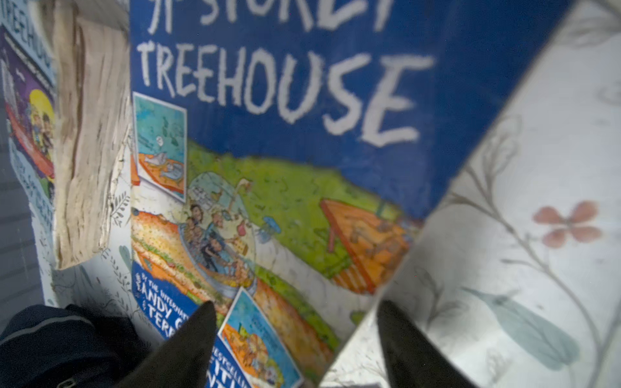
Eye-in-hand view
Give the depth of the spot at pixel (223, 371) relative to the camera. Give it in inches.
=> 2.7in
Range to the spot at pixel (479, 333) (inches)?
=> 3.2in
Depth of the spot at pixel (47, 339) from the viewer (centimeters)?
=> 19.4cm
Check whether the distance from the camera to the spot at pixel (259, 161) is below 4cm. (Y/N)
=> N
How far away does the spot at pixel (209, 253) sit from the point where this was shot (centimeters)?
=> 9.5cm
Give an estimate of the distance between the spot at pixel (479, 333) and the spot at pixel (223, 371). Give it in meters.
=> 0.091m
